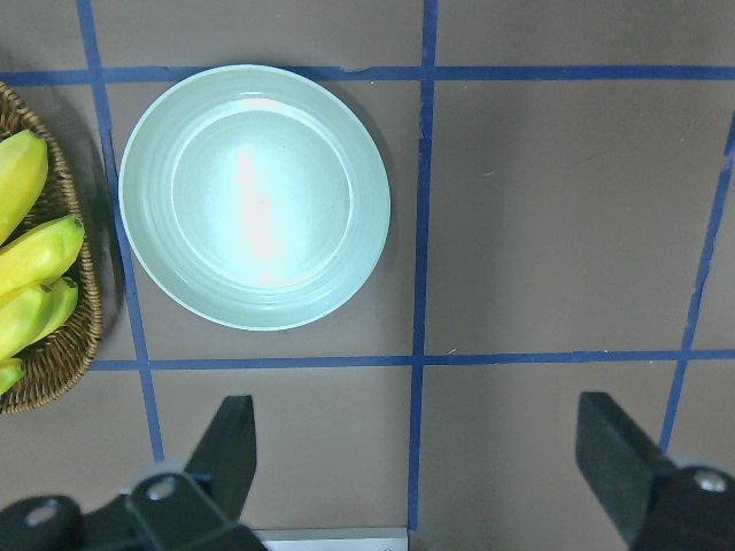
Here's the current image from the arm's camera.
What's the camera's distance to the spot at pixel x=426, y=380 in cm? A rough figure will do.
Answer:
48 cm.
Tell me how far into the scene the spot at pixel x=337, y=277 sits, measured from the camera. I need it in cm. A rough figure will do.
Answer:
43 cm.
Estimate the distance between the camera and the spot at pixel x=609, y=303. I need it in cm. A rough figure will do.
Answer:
46 cm.
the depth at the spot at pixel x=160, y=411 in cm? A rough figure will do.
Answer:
48 cm.
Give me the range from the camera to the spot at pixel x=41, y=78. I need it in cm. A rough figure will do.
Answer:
38 cm.
